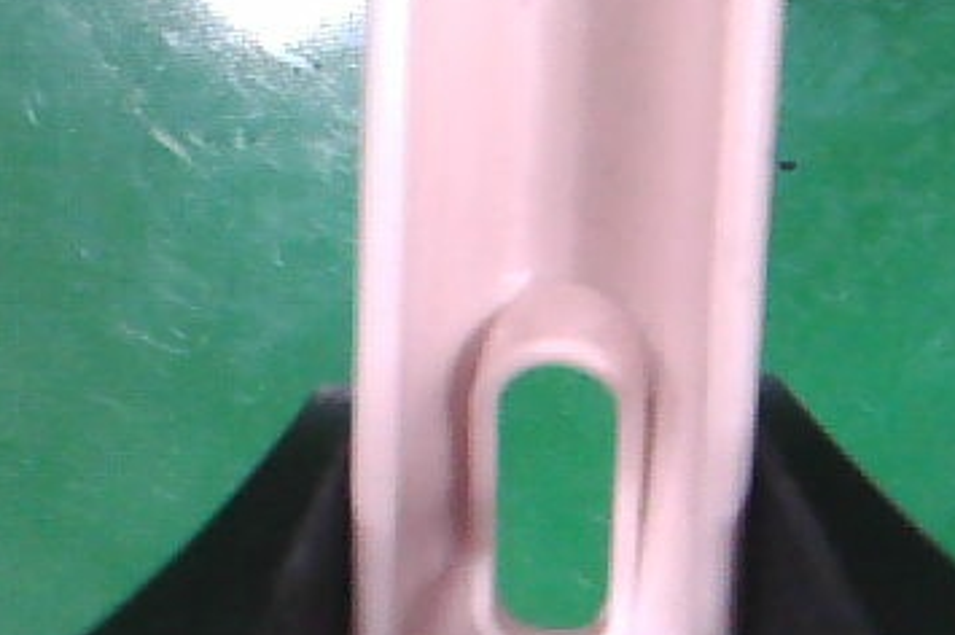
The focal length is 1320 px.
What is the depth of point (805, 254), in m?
0.216
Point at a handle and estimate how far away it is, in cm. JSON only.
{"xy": [579, 39], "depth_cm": 11.9}
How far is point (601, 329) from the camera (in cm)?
11.4
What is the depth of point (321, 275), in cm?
22.9
